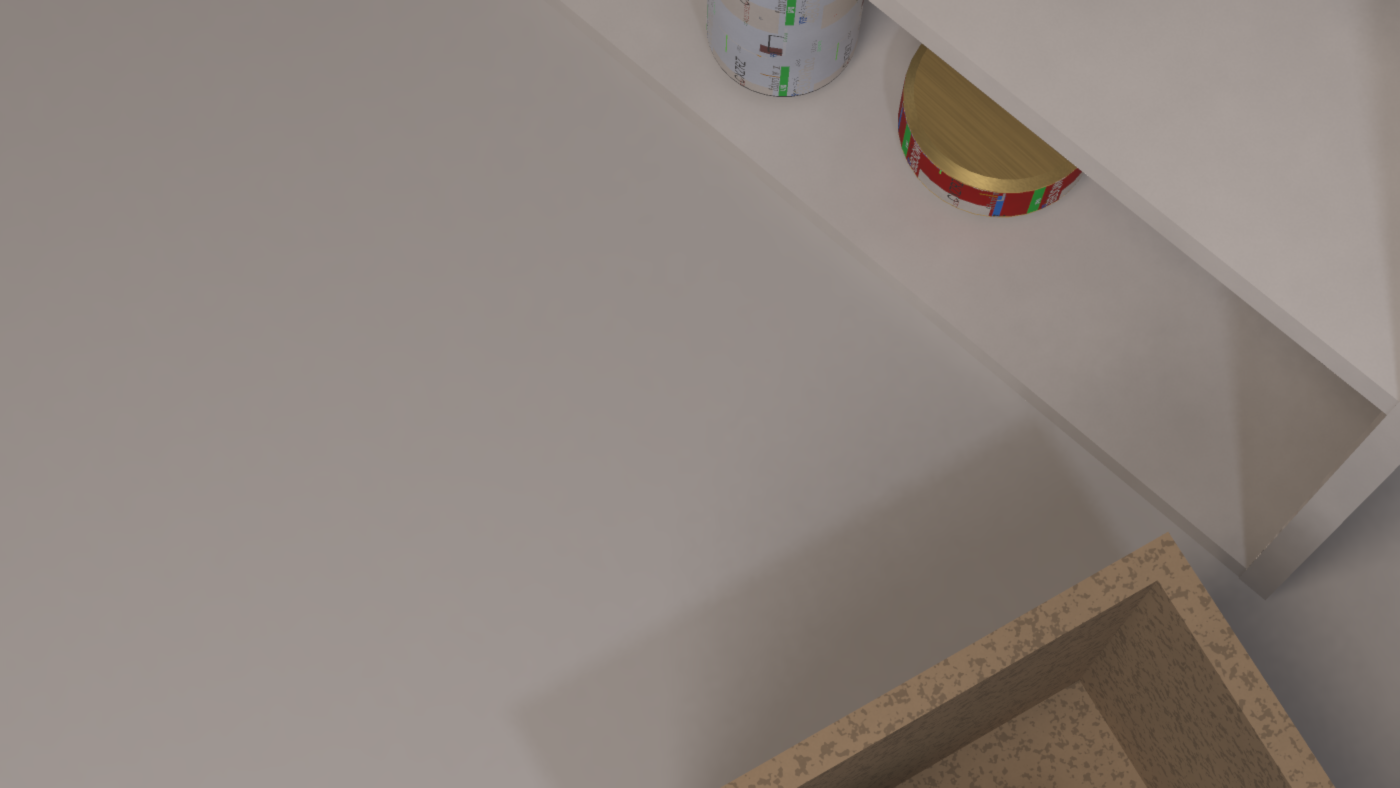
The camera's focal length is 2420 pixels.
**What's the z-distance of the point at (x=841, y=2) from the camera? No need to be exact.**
Maybe 0.97 metres.

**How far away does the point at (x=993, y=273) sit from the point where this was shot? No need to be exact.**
The point at (x=993, y=273) sits about 1.02 metres away.

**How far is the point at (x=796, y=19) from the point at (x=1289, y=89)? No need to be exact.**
Roughly 0.23 metres.

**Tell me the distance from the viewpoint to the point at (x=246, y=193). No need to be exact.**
About 1.04 metres.

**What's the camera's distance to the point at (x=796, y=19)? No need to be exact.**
Its depth is about 0.97 metres.

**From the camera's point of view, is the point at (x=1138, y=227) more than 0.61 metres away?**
yes

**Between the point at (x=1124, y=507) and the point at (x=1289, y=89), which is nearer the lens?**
The point at (x=1289, y=89) is nearer.

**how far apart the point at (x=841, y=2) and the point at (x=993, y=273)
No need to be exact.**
About 0.13 metres, straight-line.

